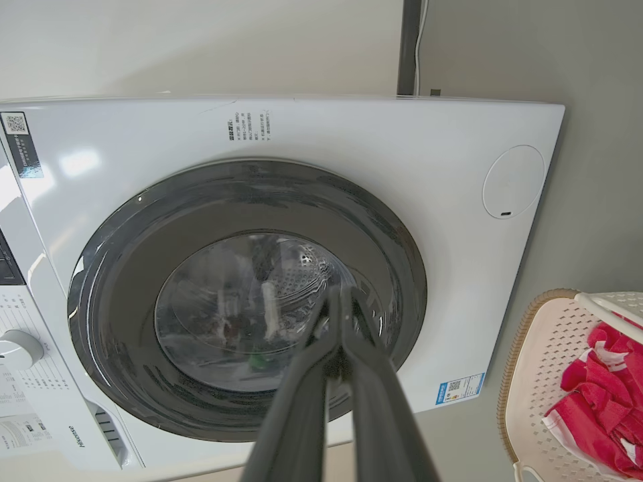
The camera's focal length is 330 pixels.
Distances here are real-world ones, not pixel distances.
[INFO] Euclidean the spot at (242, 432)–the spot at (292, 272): 29.1 cm
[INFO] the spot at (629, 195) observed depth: 37.0 cm
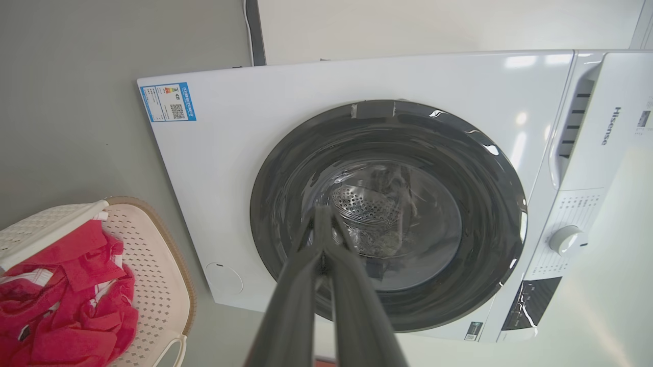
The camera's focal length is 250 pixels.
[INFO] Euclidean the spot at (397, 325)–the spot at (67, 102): 68.7 cm
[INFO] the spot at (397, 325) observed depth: 51.0 cm
